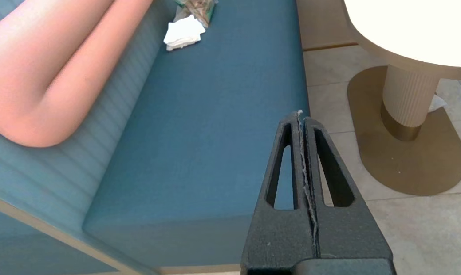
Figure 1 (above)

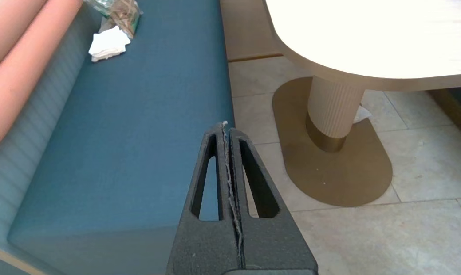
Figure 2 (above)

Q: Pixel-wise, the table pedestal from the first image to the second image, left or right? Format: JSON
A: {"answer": "left"}
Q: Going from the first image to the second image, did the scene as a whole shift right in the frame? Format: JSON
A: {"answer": "no"}
